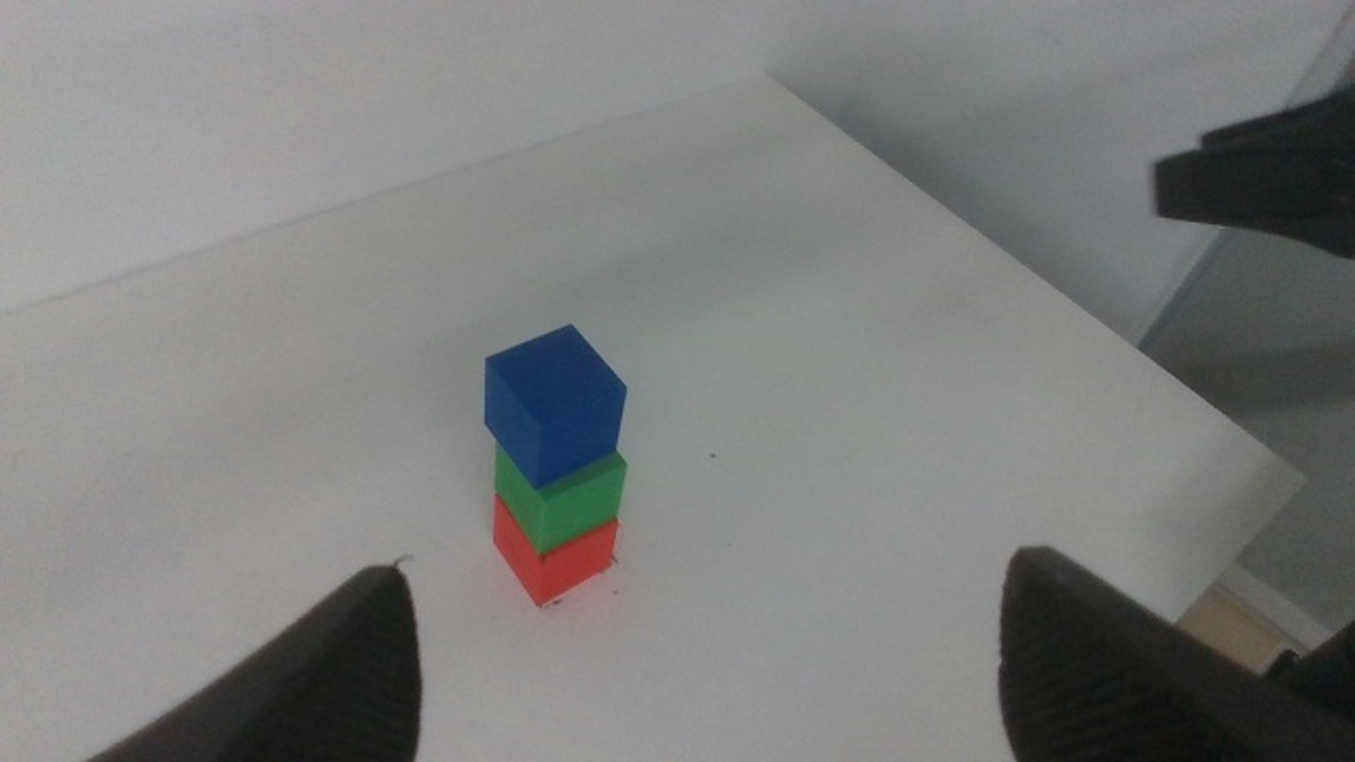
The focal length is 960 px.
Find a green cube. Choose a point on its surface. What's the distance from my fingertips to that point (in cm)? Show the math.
Where the fingertips would meet: pixel (718, 616), depth ≈ 11.9 cm
Green cube: pixel (557, 511), depth ≈ 48.1 cm
Forward = object depth - fingertip depth = 48.1 - 11.9 = 36.2 cm
Right of the fingertips ≈ -6.9 cm
Down from the fingertips ≈ 3.4 cm
Total distance = sqrt(forward^2 + right^2 + down^2) = sqrt(36.2^2 + (-6.9)^2 + 3.4^2) = 37.0 cm
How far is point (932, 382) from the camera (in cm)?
68.7
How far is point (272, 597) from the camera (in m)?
0.52
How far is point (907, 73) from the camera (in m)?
1.03
